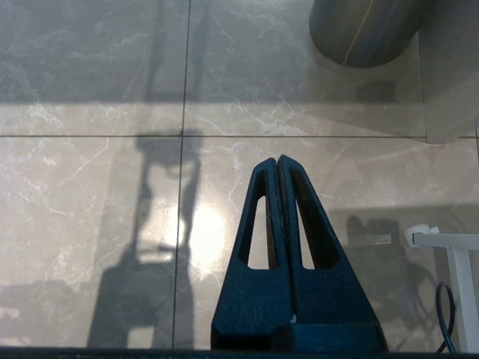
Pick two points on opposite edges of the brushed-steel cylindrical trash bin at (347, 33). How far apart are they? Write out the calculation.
Physical size ≈ 19.6 cm
Edge pixels: (311, 33), (414, 33)
Apparent size = 414 - 311 = 103 px
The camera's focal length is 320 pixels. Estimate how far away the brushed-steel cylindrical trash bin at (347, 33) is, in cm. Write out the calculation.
Distance = focal length · physical size / apparent size = 320 · 19.6 / 103 = 60.9 cm
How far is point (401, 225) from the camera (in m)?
0.613
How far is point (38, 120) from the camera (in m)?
0.681
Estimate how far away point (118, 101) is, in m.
0.680
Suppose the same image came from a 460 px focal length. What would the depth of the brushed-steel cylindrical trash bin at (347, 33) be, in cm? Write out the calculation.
Distance = focal length · physical size / apparent size = 460 · 19.6 / 103 = 87.5 cm
